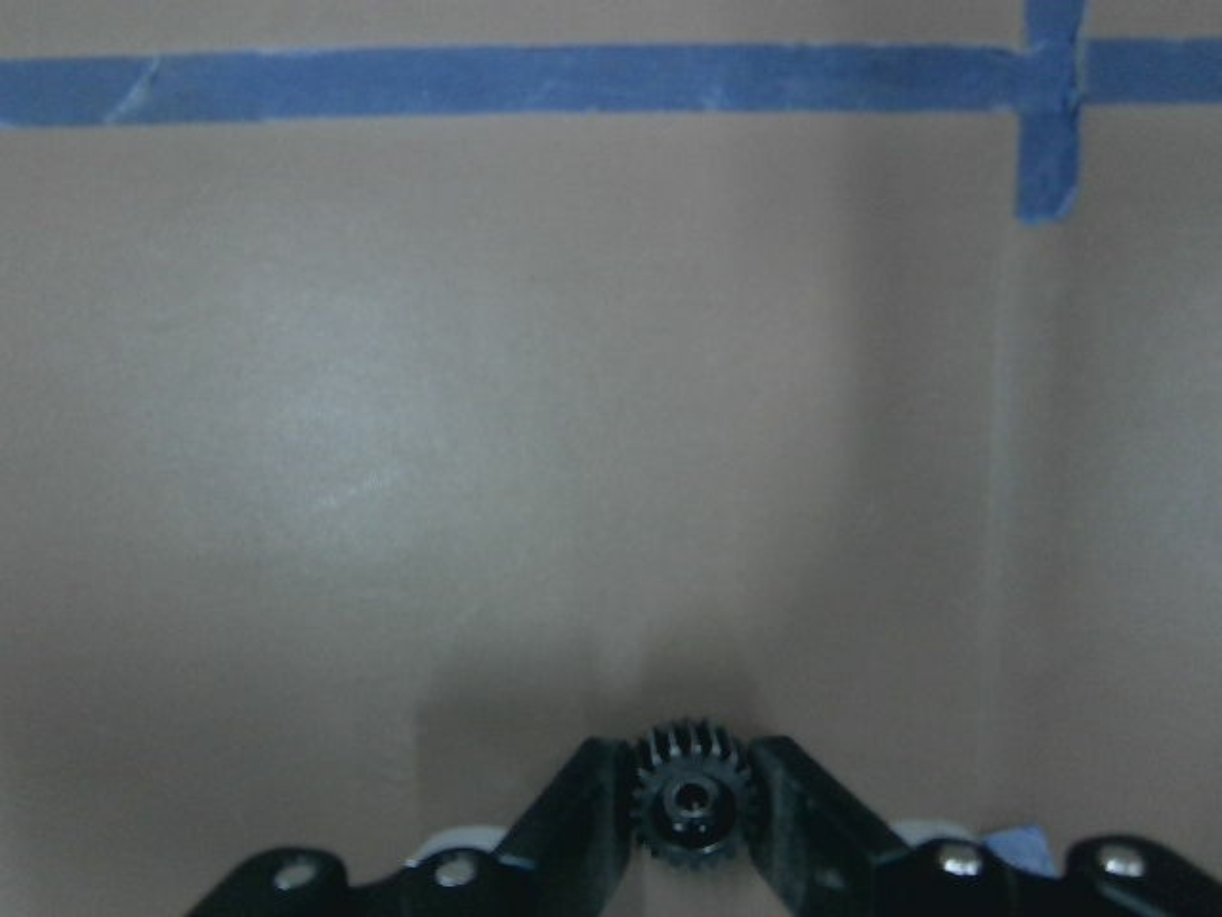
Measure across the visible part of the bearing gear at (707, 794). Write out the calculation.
Real size ≈ 1.9 cm
Opposite edges: (634, 794), (755, 794)
Apparent size = 755 − 634 = 121 px
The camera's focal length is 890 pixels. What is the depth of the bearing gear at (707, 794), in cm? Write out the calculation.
Distance = focal length × real size / apparent size = 890 × 1.9 / 121 = 14.0 cm
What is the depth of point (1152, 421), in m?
0.145
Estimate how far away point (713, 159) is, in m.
0.137
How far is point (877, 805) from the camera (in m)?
0.153
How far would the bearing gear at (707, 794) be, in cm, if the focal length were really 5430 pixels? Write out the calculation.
Distance = focal length × real size / apparent size = 5430 × 1.9 / 121 = 85.3 cm
